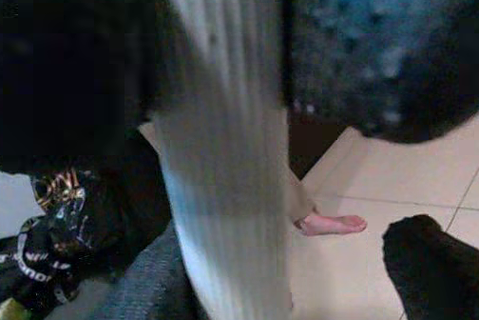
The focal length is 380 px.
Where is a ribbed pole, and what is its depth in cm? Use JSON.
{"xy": [220, 127], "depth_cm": 5.5}
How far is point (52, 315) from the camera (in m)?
0.896
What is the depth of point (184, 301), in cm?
7.3
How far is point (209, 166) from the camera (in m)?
0.057
